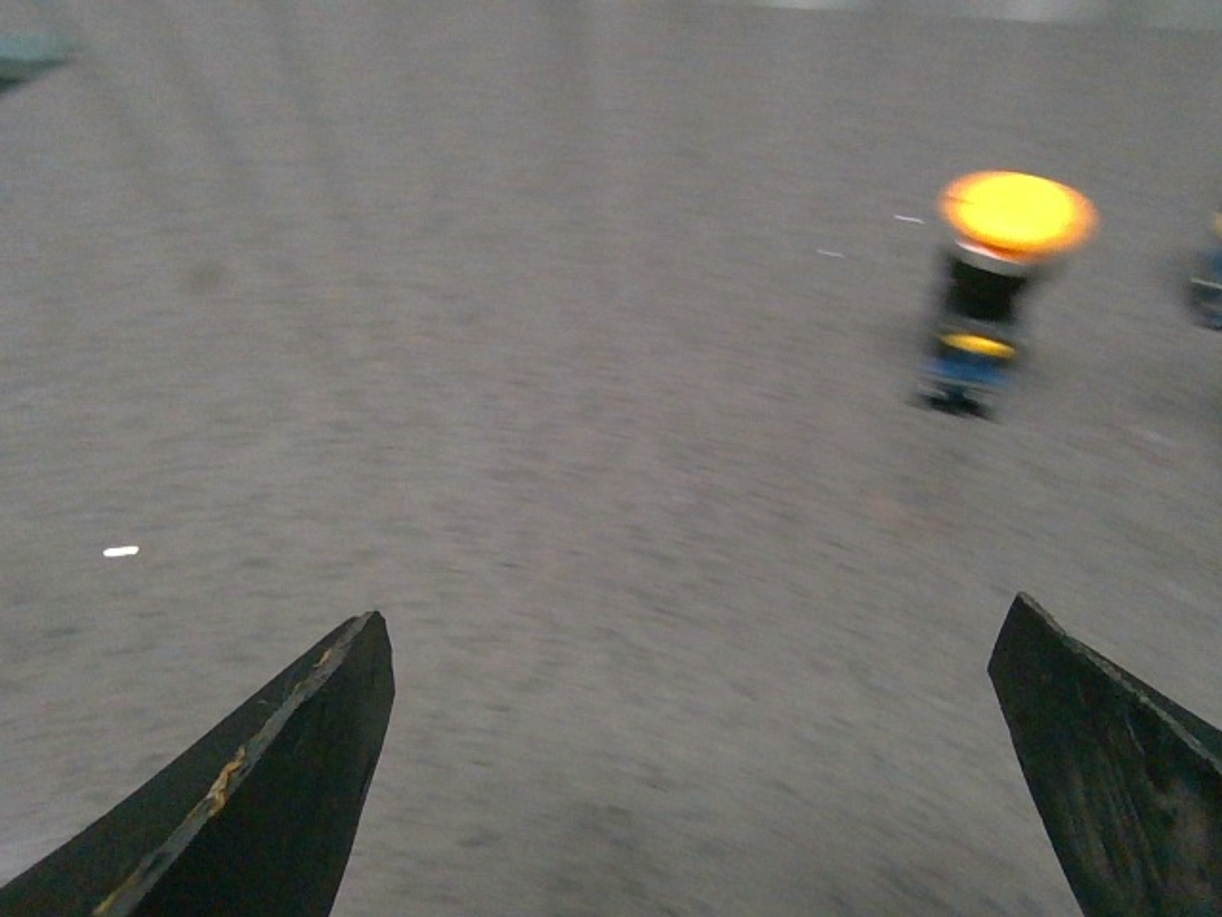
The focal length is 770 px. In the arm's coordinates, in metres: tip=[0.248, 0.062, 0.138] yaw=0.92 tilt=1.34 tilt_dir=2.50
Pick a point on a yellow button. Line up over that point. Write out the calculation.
Yellow button: at (1020, 214)
Where the gripper would land: (671, 901)
Error right in the image: about 0.125 m
Error up in the image: about 0.178 m
Image right, in the arm's axes = (cos(yaw), sin(yaw)) = (cos(0.92), sin(0.92)) = (0.606, 0.796)
Image up, in the arm's axes = (-sin(yaw), cos(yaw)) = (-0.796, 0.606)
Move = error right * image right + error up * image up = 0.125 * (0.606, 0.796) + 0.178 * (-0.796, 0.606) = (-0.066, 0.207) m
Goal = tip + move = (0.248, 0.062) + (-0.066, 0.207) = (0.182, 0.269) m
Distance to move = sqrt((-0.066)^2 + 0.207^2) = 0.217 m
Lined up already (within 0.02 m)? 0.217 >= 0.02, so no
